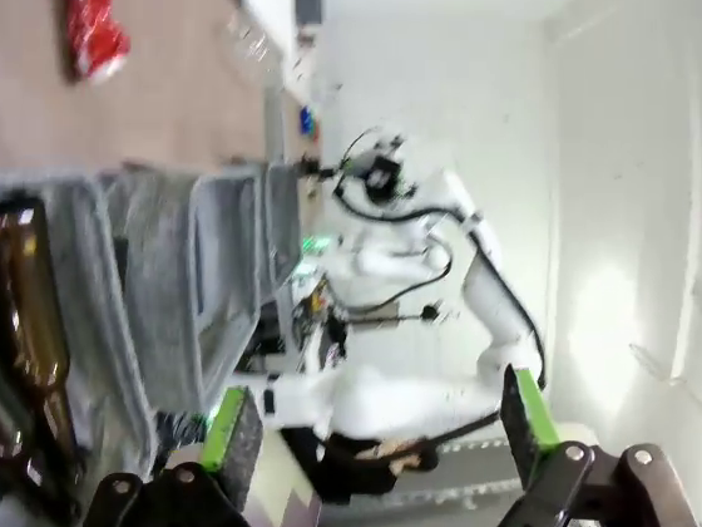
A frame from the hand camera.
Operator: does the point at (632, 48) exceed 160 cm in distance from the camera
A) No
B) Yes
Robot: B)
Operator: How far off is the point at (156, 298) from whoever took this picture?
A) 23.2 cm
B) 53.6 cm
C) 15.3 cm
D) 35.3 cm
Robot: D)
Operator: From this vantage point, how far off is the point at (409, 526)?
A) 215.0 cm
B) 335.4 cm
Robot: B)
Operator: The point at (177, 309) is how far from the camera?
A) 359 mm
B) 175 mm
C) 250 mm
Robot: A)
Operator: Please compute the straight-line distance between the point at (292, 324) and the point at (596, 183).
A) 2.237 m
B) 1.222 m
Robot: A)
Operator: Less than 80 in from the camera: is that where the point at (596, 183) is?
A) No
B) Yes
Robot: A)
